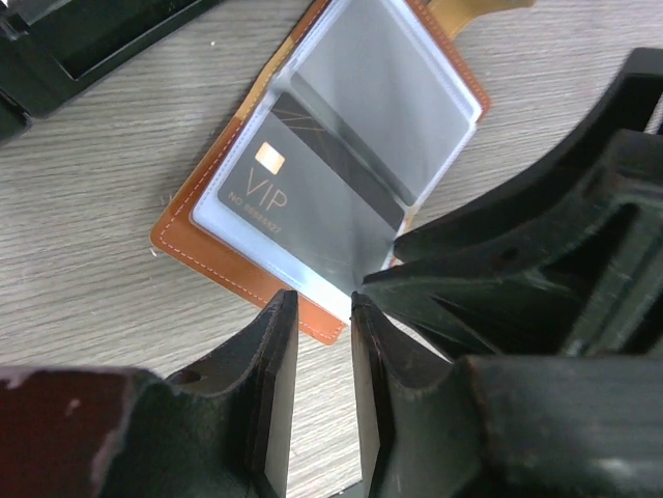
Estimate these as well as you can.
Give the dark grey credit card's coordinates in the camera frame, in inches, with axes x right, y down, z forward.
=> [-0.5, -0.9, 6.7]
